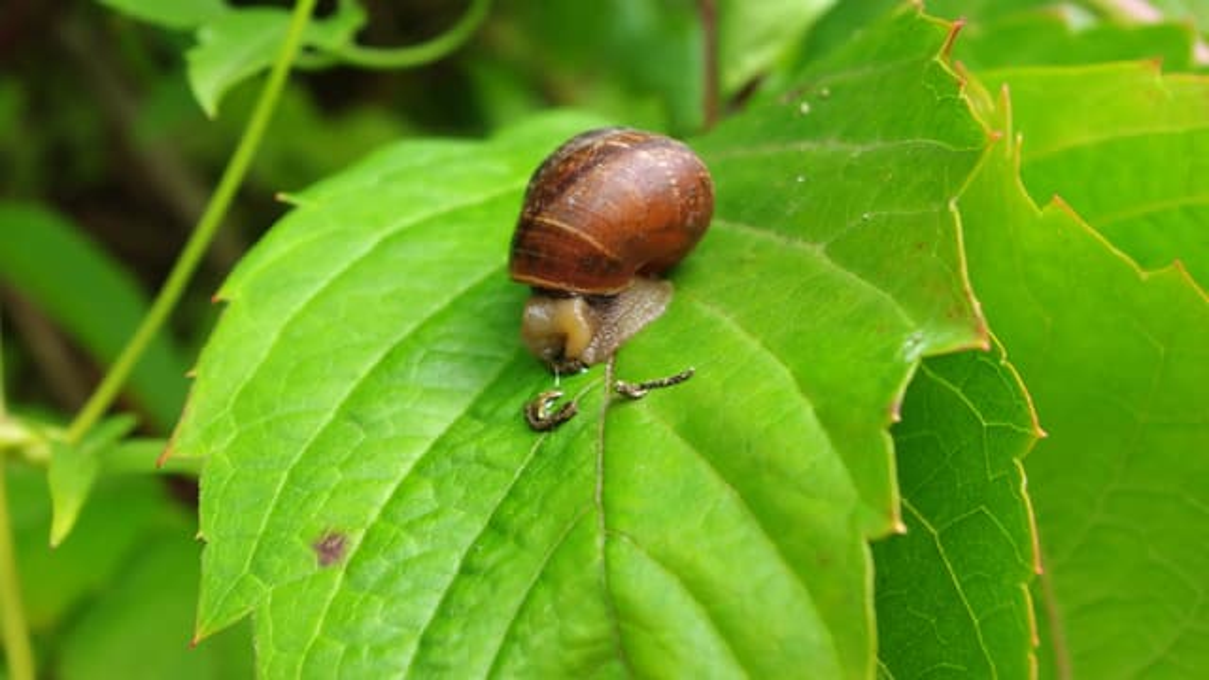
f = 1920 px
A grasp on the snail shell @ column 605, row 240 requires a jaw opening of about 2.0cm.
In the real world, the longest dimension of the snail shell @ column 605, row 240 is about 3.3cm.
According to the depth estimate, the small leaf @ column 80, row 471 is 24.2cm from the camera.
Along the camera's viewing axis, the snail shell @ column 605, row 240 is 25.3cm out.
